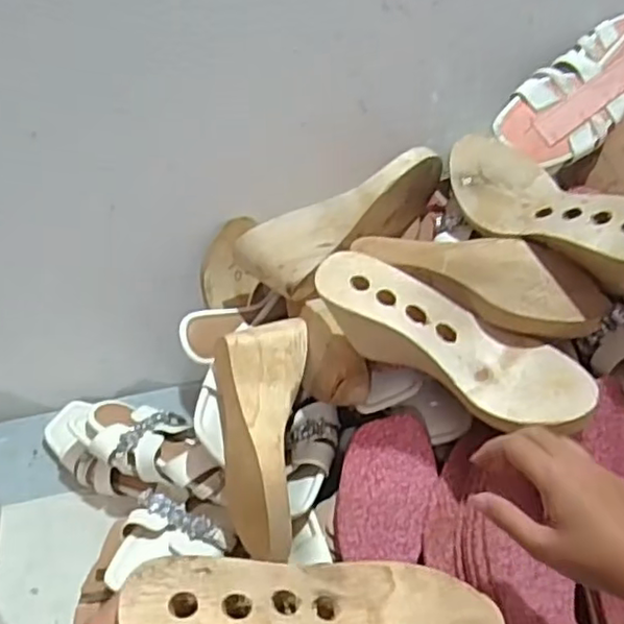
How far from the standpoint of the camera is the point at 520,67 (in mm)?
694

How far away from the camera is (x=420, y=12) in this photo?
2.145ft

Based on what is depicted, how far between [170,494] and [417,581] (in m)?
0.311

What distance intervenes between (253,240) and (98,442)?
0.259 meters

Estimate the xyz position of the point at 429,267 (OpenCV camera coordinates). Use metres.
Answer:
(0.100, -0.038, 0.564)

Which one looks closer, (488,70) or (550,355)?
(550,355)

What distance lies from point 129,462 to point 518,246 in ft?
1.382

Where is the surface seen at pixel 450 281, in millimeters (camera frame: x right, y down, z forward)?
(117, -26, 559)

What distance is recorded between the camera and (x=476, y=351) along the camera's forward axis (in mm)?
540

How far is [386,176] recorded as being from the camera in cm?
63.9

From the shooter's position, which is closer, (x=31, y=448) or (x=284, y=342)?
(x=284, y=342)

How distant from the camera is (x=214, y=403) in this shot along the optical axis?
0.634 meters

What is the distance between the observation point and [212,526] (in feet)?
2.108

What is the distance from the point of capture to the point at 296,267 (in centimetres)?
64.8

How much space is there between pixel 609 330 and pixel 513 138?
0.686 feet

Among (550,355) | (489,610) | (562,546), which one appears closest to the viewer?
(562,546)

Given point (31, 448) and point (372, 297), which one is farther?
point (31, 448)

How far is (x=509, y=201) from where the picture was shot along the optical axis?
60.6 centimetres

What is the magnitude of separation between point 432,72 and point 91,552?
0.604 metres

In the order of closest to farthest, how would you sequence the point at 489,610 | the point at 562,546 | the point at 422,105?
1. the point at 562,546
2. the point at 489,610
3. the point at 422,105

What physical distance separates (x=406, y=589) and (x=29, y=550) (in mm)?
423

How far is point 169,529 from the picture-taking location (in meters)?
0.640

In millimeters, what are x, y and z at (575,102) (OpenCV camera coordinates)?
(257, -204, 645)
